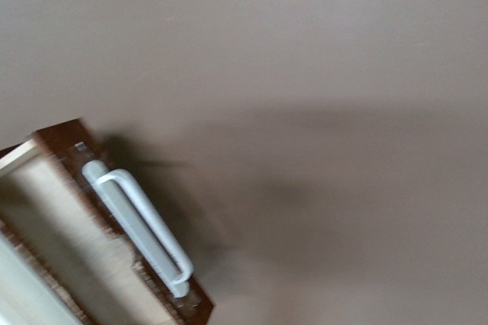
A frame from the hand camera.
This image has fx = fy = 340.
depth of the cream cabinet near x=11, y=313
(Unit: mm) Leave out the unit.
385
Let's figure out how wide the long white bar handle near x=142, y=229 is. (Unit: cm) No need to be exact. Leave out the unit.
4
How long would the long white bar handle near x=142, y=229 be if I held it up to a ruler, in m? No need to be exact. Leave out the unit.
0.20
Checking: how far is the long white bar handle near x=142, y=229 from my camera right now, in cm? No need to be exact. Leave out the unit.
42
